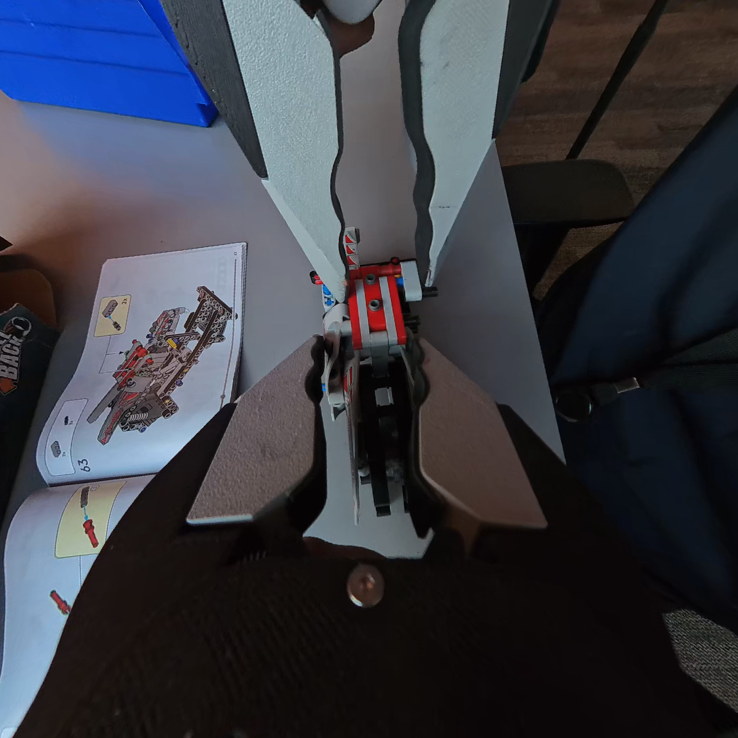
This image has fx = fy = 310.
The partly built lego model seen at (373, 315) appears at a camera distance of 5.7 inches.
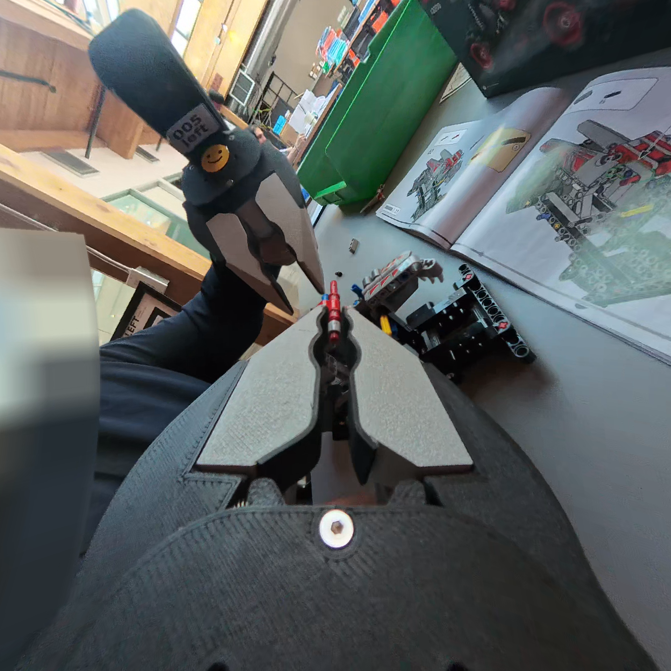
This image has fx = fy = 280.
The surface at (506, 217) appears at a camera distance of 7.5 inches.
